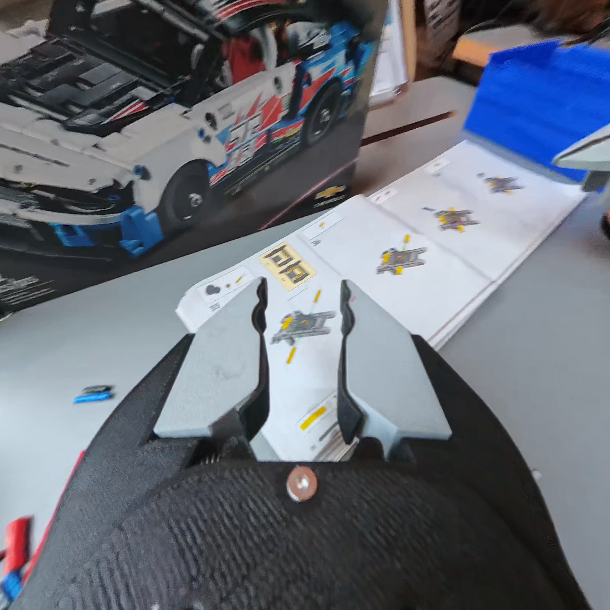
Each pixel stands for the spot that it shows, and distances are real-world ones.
Please compute the straight-line distance between pixel [111, 231] and pixel [472, 378]. Reply in plain English.

Straight line: 341 mm.

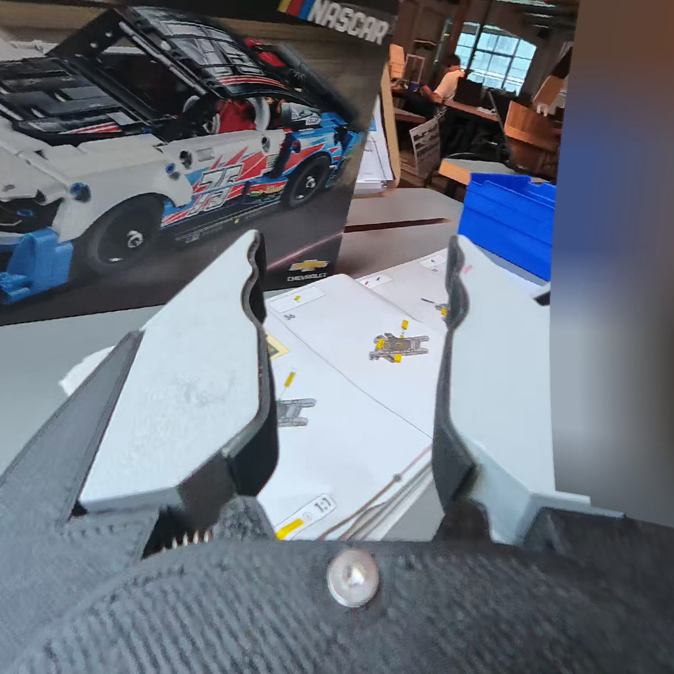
Please compute the straight-line distance between pixel [142, 167] and pixel [223, 651]. Reply in plain English.

Straight line: 302 mm.

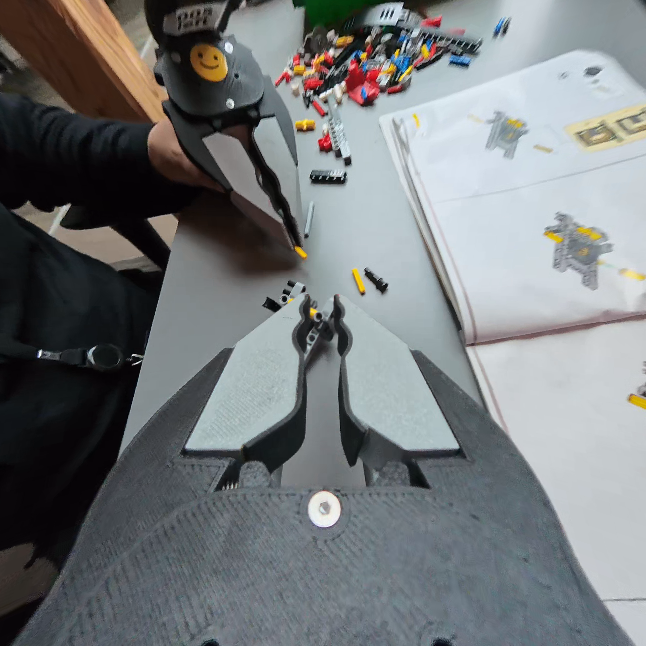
Please compute the straight-line distance between pixel [463, 240] and pixel [417, 26]. Reply in plain English.

Straight line: 315 mm.

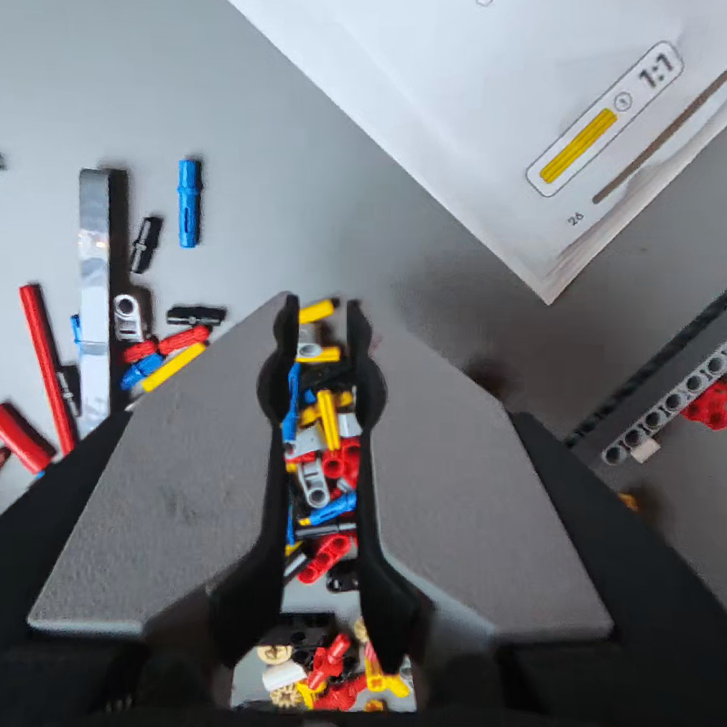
Please compute the straight-line distance between pixel [192, 329] and pixel [156, 570]. Reply in plain English.

Straight line: 112 mm.

